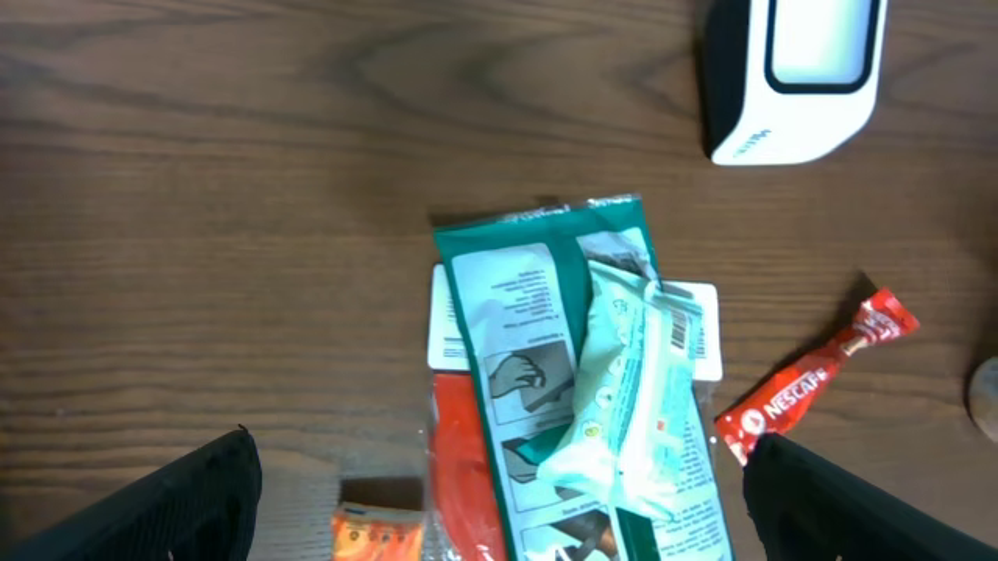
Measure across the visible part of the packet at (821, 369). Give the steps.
True span ≈ 16.5 cm
Endpoints: (727, 444), (902, 306)
Span in pixels = √((902 - 727)² + (444 - 306)²) = 223 px
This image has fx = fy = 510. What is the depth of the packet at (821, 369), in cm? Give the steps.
Depth = focal length · true span / span in pixels = 510 · 16.5 / 223 = 37.7 cm
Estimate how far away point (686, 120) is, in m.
0.400
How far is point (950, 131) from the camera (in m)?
0.440
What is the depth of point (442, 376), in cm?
32.8
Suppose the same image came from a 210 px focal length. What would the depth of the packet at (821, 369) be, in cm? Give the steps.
Depth = focal length · true span / span in pixels = 210 · 16.5 / 223 = 15.5 cm
